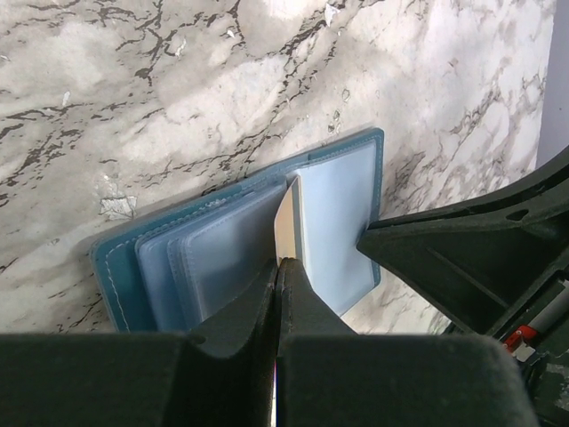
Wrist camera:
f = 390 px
Measured from the camera, is the spot at pixel (501, 177) farther than the spot at pixel (83, 72)?
Yep

depth from camera for the spot at pixel (94, 317)
Roughly is fine.
0.13 m

Kindly provide the distance between the spot at pixel (94, 317) and the spot at pixel (490, 128). Roughly is fine.
0.35 m

For this image, is the spot at pixel (490, 128) less than 0.15 m away from the camera?
Nope

Which is at a greater distance from the camera, the spot at pixel (476, 324) or the spot at pixel (166, 273)?
The spot at pixel (476, 324)

Depth to the spot at pixel (254, 64), please. Roughly is fine.
0.15 m

